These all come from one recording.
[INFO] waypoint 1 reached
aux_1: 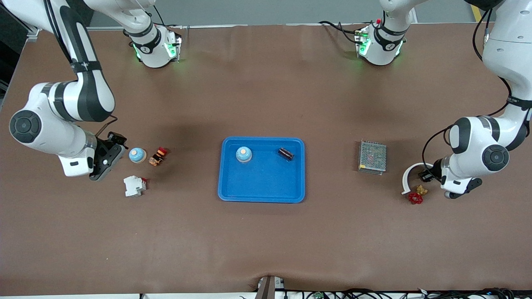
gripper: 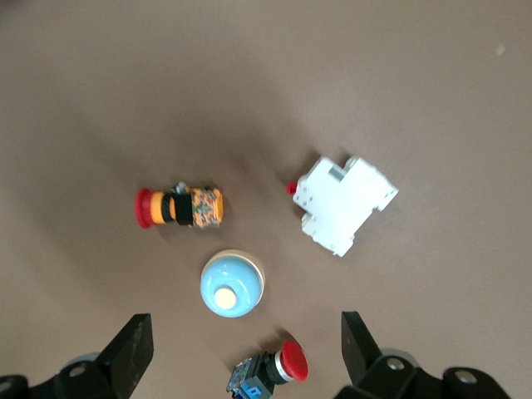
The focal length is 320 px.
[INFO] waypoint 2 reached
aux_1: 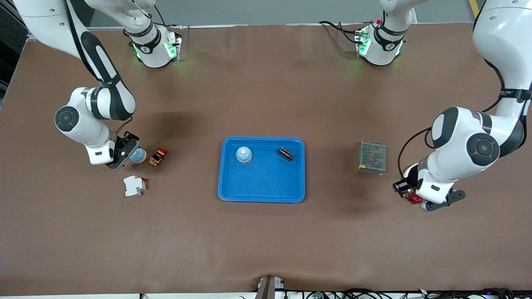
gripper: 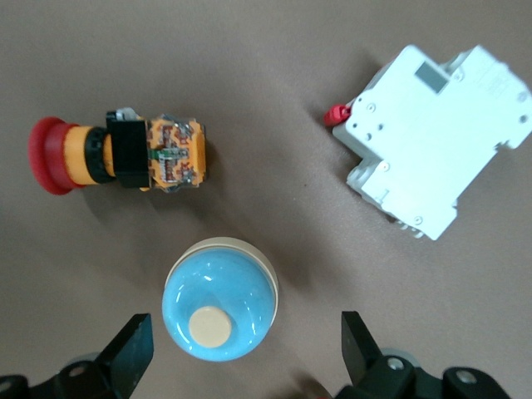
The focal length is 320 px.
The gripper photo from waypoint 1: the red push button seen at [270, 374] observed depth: 30.8 cm
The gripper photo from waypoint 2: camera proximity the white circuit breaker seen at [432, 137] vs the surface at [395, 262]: The white circuit breaker seen at [432, 137]
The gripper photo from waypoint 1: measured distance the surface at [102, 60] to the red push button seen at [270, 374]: 34.0 cm
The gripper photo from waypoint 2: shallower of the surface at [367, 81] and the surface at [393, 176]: The surface at [393, 176]
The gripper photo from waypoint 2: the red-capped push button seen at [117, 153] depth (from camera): 14.7 cm
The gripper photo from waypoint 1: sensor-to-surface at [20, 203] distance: 33.9 cm
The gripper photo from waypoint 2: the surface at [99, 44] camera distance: 17.0 cm
